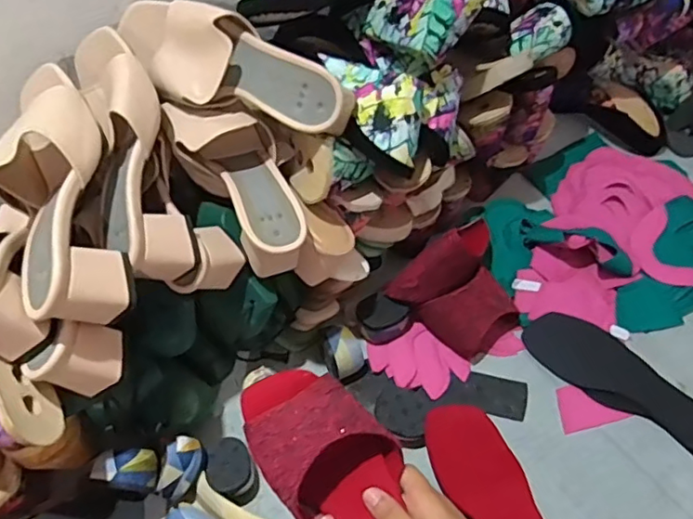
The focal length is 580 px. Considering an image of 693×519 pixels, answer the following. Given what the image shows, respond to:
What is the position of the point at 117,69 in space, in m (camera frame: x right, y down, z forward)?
(-0.195, -0.160, 0.525)

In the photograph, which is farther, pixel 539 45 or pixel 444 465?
pixel 539 45

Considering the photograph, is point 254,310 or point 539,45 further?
point 539,45

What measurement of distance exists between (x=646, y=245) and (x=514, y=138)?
0.220 meters

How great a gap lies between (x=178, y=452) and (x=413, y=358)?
0.278 m

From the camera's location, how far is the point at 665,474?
0.577 m

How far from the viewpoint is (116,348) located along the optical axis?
0.484 meters

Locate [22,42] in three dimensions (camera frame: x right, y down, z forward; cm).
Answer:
(-28.7, -19.0, 55.0)

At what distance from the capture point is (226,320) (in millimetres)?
600

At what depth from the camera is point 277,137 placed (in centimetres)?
62.0

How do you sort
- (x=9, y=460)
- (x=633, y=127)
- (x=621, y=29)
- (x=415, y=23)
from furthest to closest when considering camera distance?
(x=633, y=127) → (x=621, y=29) → (x=415, y=23) → (x=9, y=460)

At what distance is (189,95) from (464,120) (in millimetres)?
303

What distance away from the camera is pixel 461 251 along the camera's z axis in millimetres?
638

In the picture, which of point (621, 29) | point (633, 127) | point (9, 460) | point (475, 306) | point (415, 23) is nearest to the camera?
point (9, 460)

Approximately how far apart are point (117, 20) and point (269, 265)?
279mm

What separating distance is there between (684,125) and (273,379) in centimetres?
79.9

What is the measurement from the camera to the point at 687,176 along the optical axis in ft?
2.774

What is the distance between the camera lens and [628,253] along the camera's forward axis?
0.758m

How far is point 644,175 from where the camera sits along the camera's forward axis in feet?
2.704

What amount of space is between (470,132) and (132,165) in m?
0.375

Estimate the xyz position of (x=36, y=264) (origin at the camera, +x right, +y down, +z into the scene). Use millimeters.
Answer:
(-235, 6, 451)

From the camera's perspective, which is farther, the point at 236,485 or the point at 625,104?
the point at 625,104

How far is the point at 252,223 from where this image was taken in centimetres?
53.7
